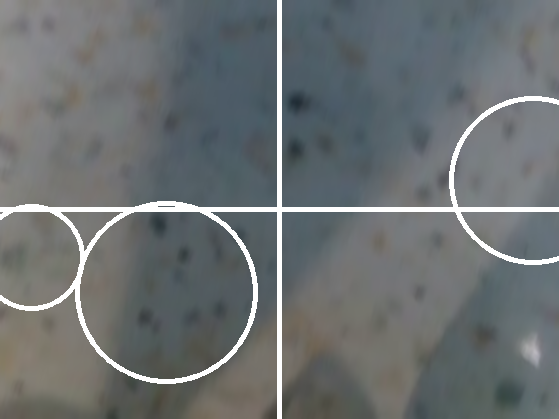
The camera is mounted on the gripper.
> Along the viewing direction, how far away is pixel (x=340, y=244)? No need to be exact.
0.09 m.
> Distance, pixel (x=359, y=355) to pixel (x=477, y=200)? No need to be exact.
0.02 m.
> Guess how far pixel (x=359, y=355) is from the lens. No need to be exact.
0.09 m.
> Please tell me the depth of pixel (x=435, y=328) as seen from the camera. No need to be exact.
0.09 m.
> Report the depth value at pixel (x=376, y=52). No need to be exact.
0.08 m.
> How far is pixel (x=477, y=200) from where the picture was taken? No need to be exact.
0.09 m.
